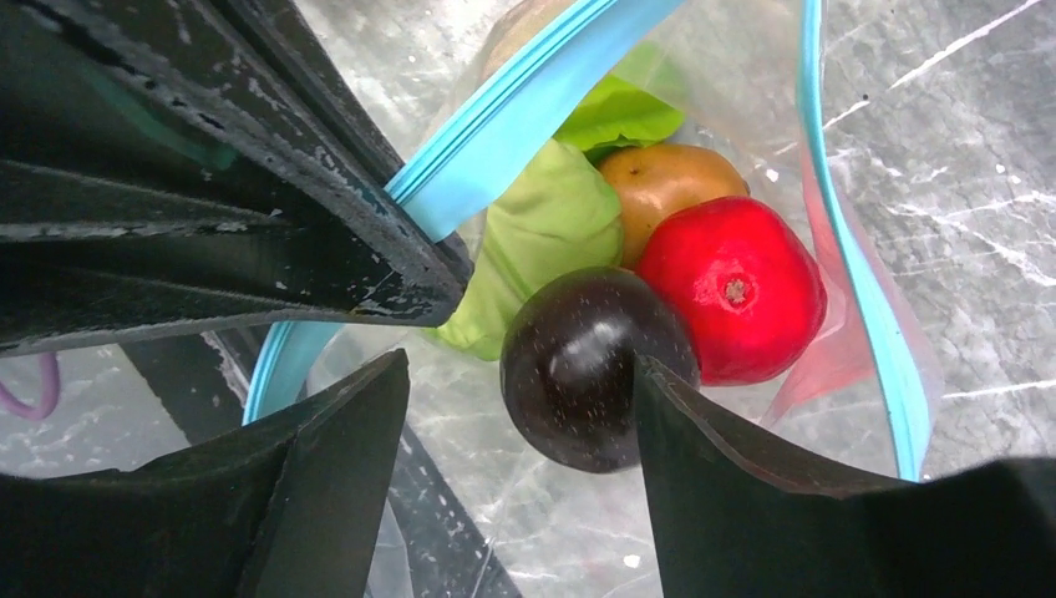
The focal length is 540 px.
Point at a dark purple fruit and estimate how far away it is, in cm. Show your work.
Location: (595, 318)
Edges: (535, 447), (649, 288)
Size in pixels = sqrt((649 - 535)^2 + (447 - 288)^2) = 196 px
Real size: about 6.0 cm
Depth = focal length * real size / size in pixels = 540 * 6.0 / 196 = 16.5 cm
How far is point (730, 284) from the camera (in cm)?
18.4
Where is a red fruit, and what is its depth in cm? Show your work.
Location: (727, 264)
Edges: (691, 207), (786, 369)
Size in pixels = sqrt((786 - 691)^2 + (369 - 207)^2) = 188 px
Real size: about 6.9 cm
Depth = focal length * real size / size in pixels = 540 * 6.9 / 188 = 19.8 cm
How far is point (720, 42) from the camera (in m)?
0.287
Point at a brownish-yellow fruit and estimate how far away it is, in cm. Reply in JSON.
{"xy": [665, 177], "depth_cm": 23.9}
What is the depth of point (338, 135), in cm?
7.4
